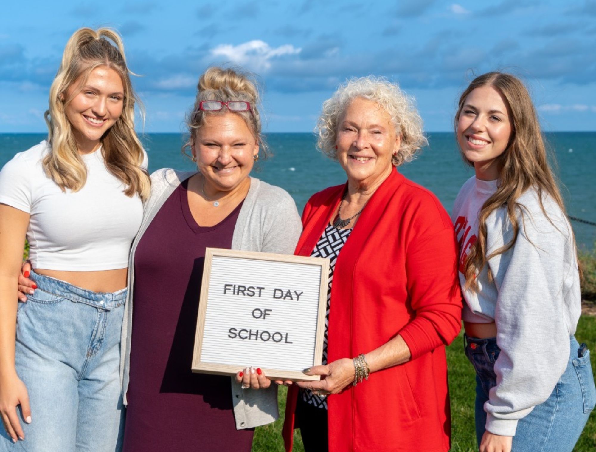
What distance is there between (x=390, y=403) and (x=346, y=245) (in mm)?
806

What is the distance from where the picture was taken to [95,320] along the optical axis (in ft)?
11.1

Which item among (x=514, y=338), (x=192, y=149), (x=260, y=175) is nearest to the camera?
(x=514, y=338)

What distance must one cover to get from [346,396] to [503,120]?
5.12 feet

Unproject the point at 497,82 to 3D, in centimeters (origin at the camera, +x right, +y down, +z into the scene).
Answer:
(99, -71, 325)

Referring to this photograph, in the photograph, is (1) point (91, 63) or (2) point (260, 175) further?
(2) point (260, 175)

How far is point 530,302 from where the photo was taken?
289cm

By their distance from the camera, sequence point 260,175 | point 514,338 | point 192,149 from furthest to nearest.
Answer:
point 260,175, point 192,149, point 514,338

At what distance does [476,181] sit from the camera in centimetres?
342

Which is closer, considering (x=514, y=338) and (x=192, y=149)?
(x=514, y=338)

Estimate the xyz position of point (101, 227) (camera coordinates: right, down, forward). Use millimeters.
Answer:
(-1016, 6, 3383)

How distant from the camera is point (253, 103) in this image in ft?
11.5

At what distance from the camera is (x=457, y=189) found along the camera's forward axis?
43.9 m

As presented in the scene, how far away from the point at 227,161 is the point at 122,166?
0.64m

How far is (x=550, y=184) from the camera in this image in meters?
3.10

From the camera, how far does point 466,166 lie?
357 cm

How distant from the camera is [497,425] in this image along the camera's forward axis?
3.05 m

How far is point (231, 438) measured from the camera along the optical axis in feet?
11.0

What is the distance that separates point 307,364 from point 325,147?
4.41ft

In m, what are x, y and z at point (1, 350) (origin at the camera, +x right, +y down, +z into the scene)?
(-1.43, 0.60, 3.17)

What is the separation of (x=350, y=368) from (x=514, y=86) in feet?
5.22

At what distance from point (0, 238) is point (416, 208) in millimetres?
2032

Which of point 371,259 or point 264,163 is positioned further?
point 264,163
